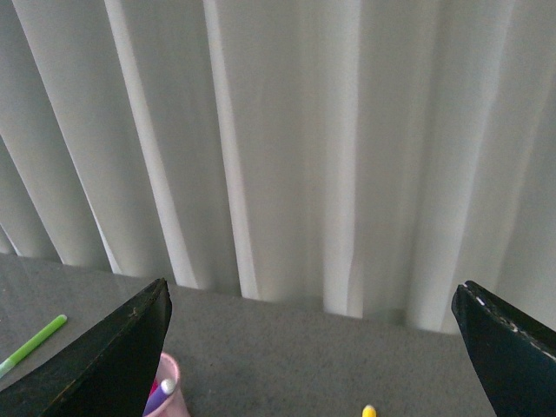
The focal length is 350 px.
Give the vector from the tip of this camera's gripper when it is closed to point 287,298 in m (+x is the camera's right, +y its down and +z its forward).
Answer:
(0.009, 0.138, 0.548)

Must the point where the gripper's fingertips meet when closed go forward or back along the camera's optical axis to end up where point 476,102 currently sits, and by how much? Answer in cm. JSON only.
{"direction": "forward", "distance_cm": 27.5}

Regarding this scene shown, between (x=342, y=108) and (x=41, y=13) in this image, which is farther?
(x=41, y=13)

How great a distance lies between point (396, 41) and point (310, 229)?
0.302 m

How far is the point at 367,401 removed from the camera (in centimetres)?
44.7

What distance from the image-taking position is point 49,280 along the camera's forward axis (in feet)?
2.369

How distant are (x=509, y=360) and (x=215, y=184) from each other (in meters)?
0.563

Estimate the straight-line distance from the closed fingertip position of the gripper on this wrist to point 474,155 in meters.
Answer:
0.375

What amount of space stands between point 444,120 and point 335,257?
0.803 ft

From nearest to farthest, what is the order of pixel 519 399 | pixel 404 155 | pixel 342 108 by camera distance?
pixel 519 399 < pixel 342 108 < pixel 404 155

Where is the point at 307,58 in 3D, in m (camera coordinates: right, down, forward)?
(0.039, -0.201, 0.449)

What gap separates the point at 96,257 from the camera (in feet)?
2.510

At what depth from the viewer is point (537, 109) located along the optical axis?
1.314 ft

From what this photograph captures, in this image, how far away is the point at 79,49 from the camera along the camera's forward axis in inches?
20.03

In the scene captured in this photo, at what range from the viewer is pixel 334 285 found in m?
0.568

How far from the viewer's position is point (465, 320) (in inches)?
3.71

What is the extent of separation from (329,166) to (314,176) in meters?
0.053

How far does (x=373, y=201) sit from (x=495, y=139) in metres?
0.163

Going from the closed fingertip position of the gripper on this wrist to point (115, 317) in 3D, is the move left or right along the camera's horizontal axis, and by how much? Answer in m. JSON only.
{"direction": "left", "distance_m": 0.046}

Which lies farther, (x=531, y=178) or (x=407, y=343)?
(x=407, y=343)

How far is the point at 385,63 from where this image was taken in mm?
405

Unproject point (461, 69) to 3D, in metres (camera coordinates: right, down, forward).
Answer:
(0.206, -0.161, 0.384)

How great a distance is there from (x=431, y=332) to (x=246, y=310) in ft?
1.014

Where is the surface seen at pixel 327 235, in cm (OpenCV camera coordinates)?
(7.5, 3.6, 53.6)

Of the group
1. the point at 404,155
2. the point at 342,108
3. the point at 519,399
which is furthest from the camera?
the point at 404,155

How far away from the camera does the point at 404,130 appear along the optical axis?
0.462 meters
